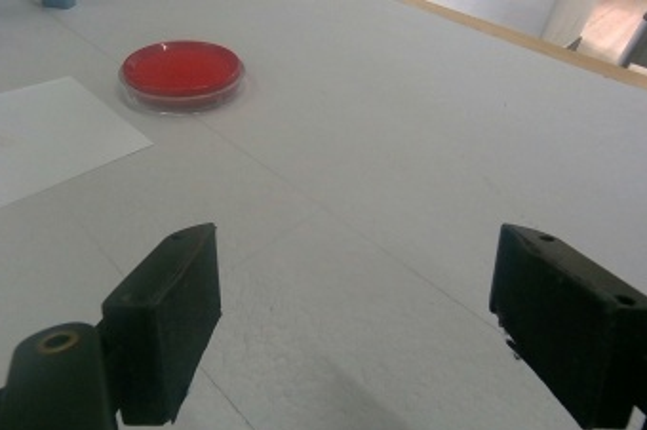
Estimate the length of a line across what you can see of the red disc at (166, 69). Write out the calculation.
Physical span ~ 7.6 cm
Edges: (122, 69), (242, 69)
Span in pixels = 242 - 122 = 120 px
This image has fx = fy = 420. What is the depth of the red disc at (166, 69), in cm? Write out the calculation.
Distance = focal length * physical span / span in pixels = 420 * 7.6 / 120 = 26.6 cm
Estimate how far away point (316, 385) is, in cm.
14.3
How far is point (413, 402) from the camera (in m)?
0.141
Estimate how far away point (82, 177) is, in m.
0.209
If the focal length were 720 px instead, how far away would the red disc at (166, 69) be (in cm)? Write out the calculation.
Distance = focal length * physical span / span in pixels = 720 * 7.6 / 120 = 45.6 cm
